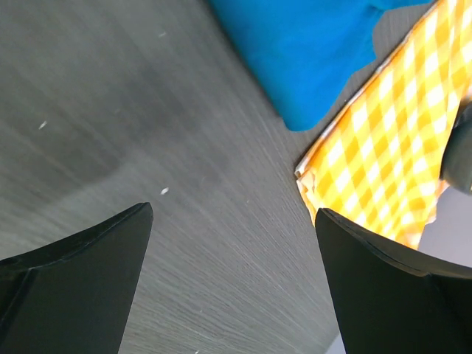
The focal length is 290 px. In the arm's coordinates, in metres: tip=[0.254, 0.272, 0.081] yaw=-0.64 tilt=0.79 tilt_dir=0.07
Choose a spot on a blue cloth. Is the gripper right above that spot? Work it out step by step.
Blue cloth: pixel (302, 47)
Spot straight below the gripper: (175, 174)
Gap right in the image ≈ 0.071 m
Gap up in the image ≈ 0.080 m
Image right, in the arm's axes = (cos(yaw), sin(yaw)) = (cos(-0.64), sin(-0.64)) = (0.802, -0.597)
Image up, in the arm's axes = (-sin(yaw), cos(yaw)) = (0.597, 0.802)
Move = gap right × image right + gap up × image up = 0.071 × (0.802, -0.597) + 0.080 × (0.597, 0.802) = (0.105, 0.022) m
Goal = tip + move = (0.254, 0.272) + (0.105, 0.022) = (0.359, 0.294) m
Distance to move = √(0.105² + 0.022²) = 0.107 m
Lined up (within 0.02 m)? 0.107 ≥ 0.02, so no
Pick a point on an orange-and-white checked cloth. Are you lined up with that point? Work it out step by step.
Orange-and-white checked cloth: pixel (371, 169)
Spot straight below the gripper: (175, 174)
Gap right in the image ≈ 0.269 m
Gap up in the image ≈ -0.057 m
Image right, in the arm's axes = (cos(yaw), sin(yaw)) = (cos(-0.64), sin(-0.64)) = (0.802, -0.597)
Image up, in the arm's axes = (-sin(yaw), cos(yaw)) = (0.597, 0.802)
Move = gap right × image right + gap up × image up = 0.269 × (0.802, -0.597) + (-0.057) × (0.597, 0.802) = (0.182, -0.206) m
Goal = tip + move = (0.254, 0.272) + (0.182, -0.206) = (0.436, 0.066) m
Distance to move = √(0.182² + (-0.206)²) = 0.275 m
Lined up (within 0.02 m)? 0.275 ≥ 0.02, so no
